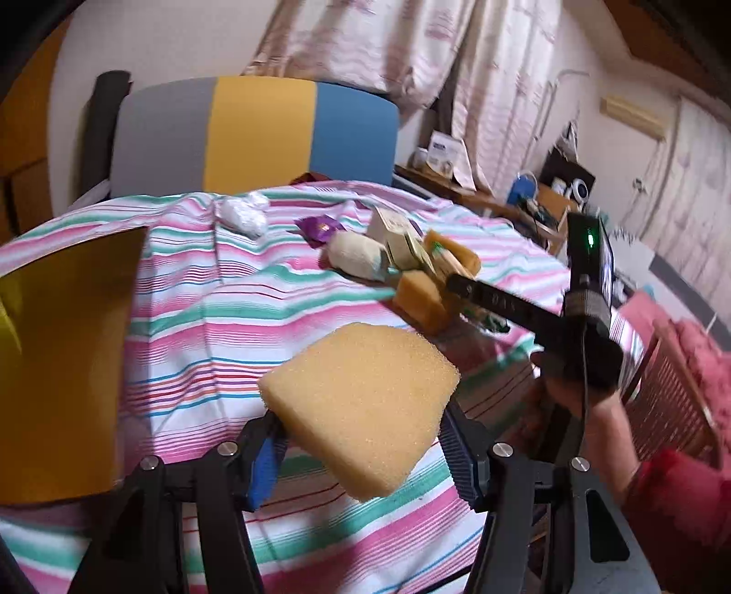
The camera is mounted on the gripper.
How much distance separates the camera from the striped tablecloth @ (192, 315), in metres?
~0.201 m.
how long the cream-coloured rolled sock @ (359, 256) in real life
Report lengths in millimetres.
~73 mm.
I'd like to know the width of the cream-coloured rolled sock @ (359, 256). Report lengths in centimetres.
~5.1 cm.
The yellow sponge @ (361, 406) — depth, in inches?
~3.7 in.
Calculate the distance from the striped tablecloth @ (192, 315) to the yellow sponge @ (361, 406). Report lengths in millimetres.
~179 mm.
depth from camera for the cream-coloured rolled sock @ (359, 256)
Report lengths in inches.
~11.8 in.
